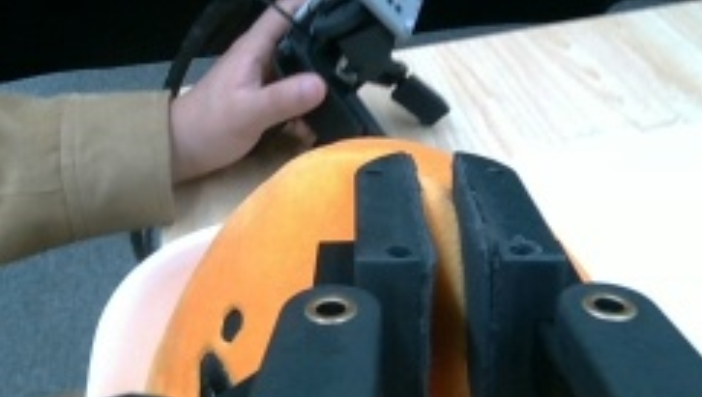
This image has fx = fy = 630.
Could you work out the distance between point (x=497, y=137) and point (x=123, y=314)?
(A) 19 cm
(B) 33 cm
B
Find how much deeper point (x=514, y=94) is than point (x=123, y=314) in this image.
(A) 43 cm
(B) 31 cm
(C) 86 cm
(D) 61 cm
B
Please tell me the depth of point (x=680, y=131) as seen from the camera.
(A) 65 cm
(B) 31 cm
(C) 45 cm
C
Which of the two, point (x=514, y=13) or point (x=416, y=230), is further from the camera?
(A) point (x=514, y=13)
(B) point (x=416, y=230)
A
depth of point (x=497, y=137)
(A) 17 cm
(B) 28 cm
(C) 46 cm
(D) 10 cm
C
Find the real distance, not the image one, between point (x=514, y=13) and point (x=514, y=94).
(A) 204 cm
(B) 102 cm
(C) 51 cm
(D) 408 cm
B
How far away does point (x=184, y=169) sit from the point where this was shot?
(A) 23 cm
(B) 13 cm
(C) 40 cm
C
